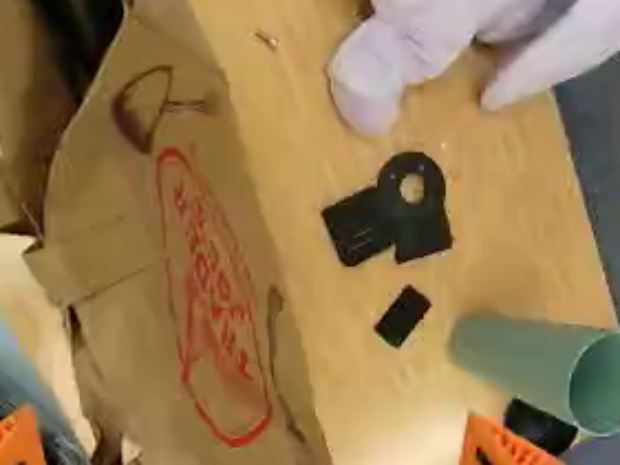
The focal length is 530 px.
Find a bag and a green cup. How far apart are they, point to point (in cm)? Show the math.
Bag: pixel (133, 188), depth ≈ 22.8 cm
Green cup: pixel (517, 358), depth ≈ 47.5 cm
Offset across the image ≈ 30.7 cm
Depth offset = 47.5 − 22.8 = 24.7 cm
Straight-line distance = √(offset across the image² + depth offset²) = √(30.7² + 24.7²) = 39.4 cm
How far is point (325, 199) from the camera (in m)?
0.517
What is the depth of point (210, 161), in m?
0.354
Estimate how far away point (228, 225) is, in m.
0.378
